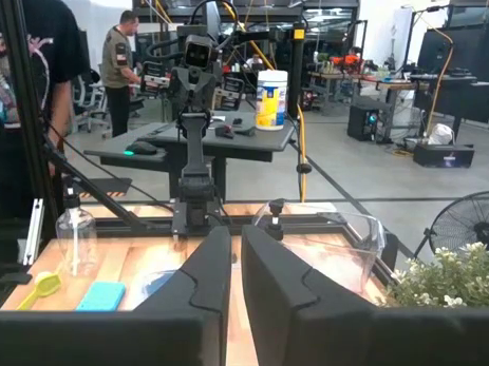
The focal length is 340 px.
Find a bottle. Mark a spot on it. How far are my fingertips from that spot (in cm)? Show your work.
Where the fingertips would meet: pixel (237, 239), depth ≈ 10.9 cm
Bottle: pixel (76, 228), depth ≈ 67.5 cm
Ahead = object depth - fingertip depth = 67.5 - 10.9 = 56.6 cm
Right of the fingertips ≈ -26.4 cm
Down from the fingertips ≈ 7.5 cm
Straight-line distance = sqrt(ahead^2 + right^2 + down^2) = sqrt(56.6^2 + (-26.4)^2 + 7.5^2) = 62.9 cm
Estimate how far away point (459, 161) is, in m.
3.783
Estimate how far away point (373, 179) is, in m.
3.539
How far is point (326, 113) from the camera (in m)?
6.615
